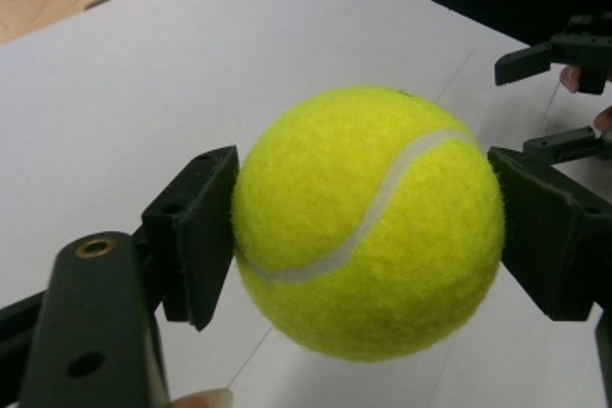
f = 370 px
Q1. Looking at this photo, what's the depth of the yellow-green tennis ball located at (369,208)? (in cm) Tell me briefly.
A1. The yellow-green tennis ball located at (369,208) is at a depth of 7.5cm.

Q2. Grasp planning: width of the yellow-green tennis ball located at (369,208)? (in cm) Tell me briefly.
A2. The width of the yellow-green tennis ball located at (369,208) is 6.5cm.

